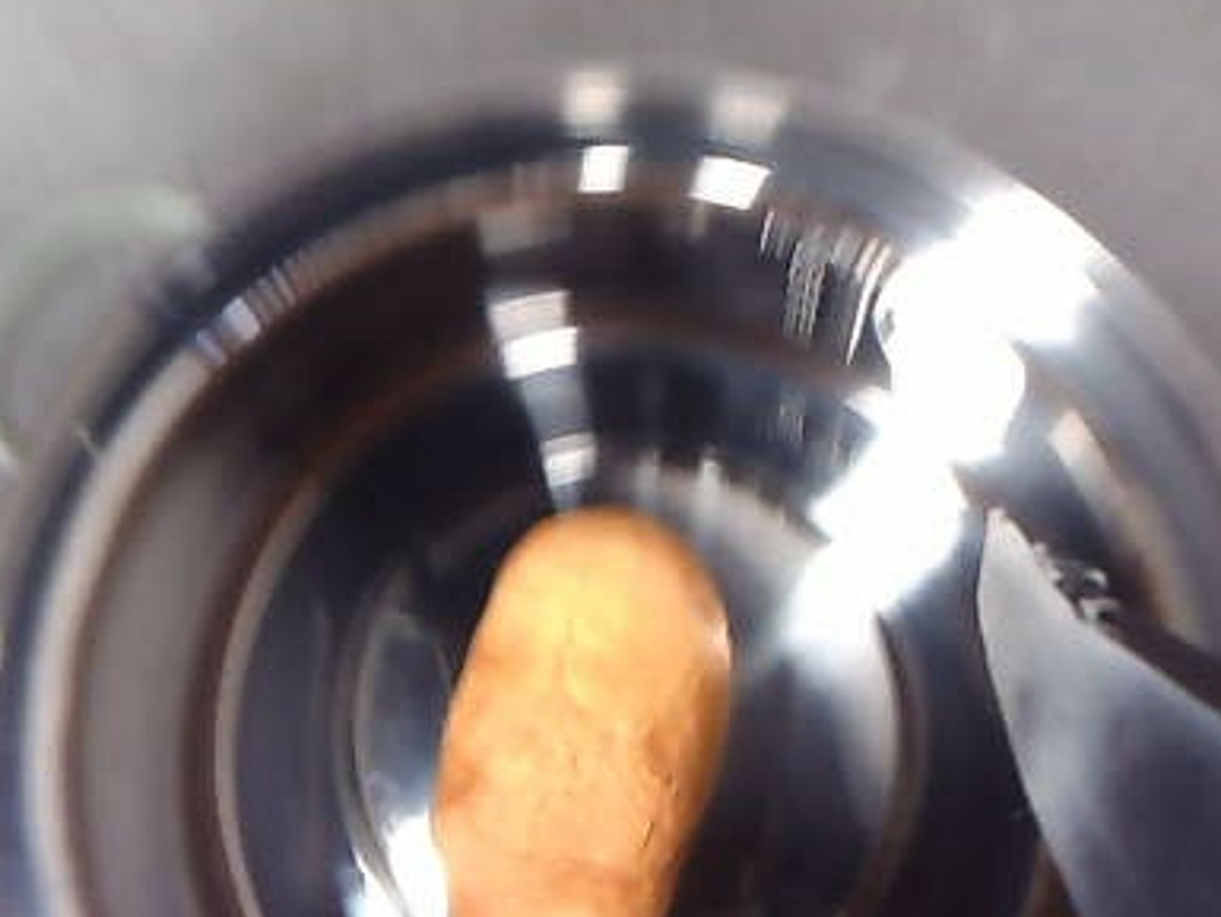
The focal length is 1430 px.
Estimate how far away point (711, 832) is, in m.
0.345
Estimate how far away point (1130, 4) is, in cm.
44.1
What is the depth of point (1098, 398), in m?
0.266
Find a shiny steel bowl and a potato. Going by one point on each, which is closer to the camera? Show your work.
Shiny steel bowl: at (762, 322), depth ≈ 32.5 cm
Potato: at (591, 696), depth ≈ 27.6 cm
Depths: 27.6 < 32.5
Closer: potato
